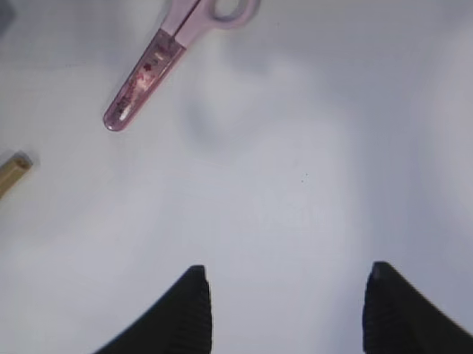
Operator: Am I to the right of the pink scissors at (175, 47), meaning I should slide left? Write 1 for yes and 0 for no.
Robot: 1
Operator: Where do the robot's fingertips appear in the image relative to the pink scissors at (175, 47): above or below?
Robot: below
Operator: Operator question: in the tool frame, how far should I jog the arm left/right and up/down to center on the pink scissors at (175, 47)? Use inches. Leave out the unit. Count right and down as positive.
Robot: (-2.3, -1.5)
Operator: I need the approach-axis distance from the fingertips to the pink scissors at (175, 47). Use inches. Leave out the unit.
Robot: 6.6
